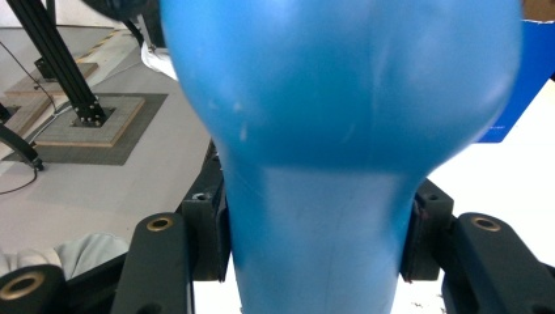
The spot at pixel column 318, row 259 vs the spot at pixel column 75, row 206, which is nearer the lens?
The spot at pixel column 318, row 259
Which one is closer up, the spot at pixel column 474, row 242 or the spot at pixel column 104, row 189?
The spot at pixel column 474, row 242
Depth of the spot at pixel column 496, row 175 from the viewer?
Approx. 33.9 cm
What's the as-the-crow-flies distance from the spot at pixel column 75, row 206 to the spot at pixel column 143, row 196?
Approx. 28.0 cm
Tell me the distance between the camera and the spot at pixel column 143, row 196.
Approx. 120.7 cm
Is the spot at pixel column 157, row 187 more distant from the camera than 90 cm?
Yes
